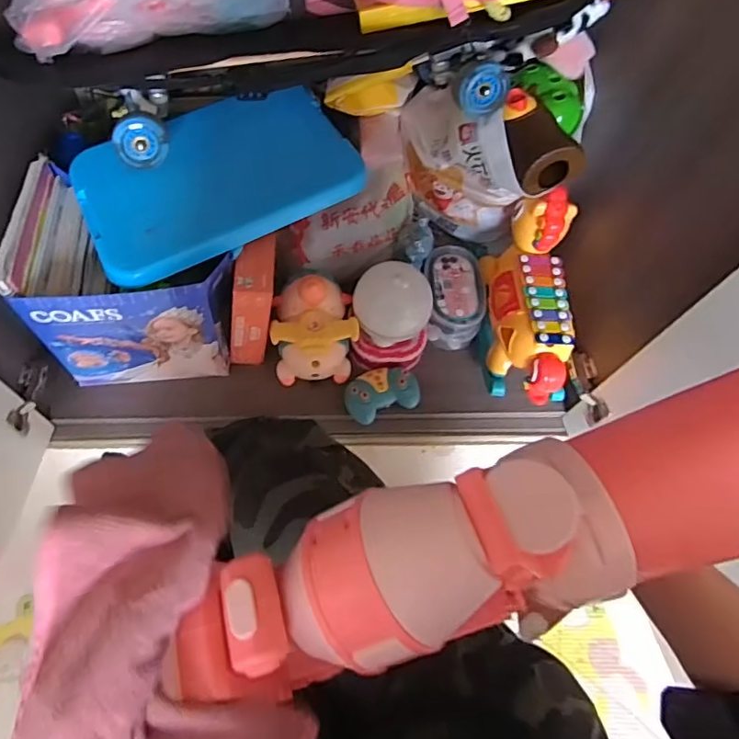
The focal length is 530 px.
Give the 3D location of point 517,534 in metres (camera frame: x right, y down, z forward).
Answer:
(0.055, 0.061, 0.233)

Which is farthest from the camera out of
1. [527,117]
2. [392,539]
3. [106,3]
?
[527,117]

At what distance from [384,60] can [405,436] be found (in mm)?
550

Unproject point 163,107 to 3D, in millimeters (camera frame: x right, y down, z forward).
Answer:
(-280, -357, 635)

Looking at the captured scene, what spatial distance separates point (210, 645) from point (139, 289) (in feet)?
1.628

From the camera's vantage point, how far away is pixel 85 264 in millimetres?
660

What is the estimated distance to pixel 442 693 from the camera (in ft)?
1.531

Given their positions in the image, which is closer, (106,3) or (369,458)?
(106,3)

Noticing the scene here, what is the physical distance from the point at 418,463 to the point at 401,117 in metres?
0.553

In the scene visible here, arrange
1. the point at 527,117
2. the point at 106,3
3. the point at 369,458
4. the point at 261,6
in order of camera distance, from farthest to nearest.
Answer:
the point at 369,458 → the point at 527,117 → the point at 261,6 → the point at 106,3

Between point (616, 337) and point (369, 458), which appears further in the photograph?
point (369, 458)

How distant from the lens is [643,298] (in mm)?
721

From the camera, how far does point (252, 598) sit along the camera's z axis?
0.240m

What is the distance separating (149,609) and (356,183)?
0.602 meters

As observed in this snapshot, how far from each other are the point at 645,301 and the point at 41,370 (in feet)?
2.719

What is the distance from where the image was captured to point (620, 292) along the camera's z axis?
2.470 feet

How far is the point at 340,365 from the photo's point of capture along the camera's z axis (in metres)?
0.823

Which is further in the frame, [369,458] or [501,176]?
[369,458]

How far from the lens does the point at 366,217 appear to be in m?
0.794

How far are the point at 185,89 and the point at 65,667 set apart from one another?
2.660 feet

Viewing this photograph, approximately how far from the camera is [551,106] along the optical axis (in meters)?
0.702

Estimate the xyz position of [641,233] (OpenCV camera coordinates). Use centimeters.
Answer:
(33.5, -18.1, 69.8)

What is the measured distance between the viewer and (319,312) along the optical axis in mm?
774
